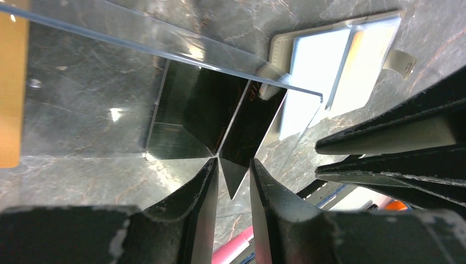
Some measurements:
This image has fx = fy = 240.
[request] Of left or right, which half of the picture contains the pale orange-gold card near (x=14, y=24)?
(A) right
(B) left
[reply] B
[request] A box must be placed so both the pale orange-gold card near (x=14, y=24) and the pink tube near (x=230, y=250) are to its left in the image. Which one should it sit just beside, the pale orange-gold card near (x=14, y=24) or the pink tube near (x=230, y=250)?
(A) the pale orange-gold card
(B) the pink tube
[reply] B
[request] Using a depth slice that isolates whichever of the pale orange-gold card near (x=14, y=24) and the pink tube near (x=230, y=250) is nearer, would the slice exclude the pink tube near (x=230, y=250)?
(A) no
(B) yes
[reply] B
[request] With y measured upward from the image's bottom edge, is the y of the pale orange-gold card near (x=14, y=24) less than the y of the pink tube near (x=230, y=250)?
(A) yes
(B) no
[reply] B
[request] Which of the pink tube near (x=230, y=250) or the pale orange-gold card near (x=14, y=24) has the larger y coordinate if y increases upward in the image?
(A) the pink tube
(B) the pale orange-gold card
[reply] B
